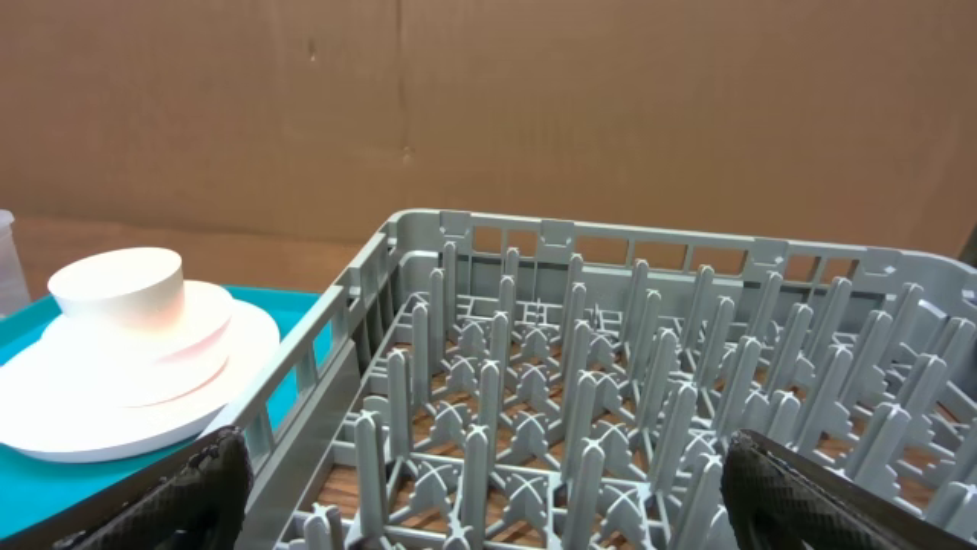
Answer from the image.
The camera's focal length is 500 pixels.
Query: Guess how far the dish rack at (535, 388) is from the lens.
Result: 363 mm.
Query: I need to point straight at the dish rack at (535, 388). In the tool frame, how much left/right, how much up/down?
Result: 36 mm to the right; 157 mm down.
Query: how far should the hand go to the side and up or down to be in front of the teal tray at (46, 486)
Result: 260 mm to the left; 165 mm down.
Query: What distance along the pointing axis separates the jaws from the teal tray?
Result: 139 mm.
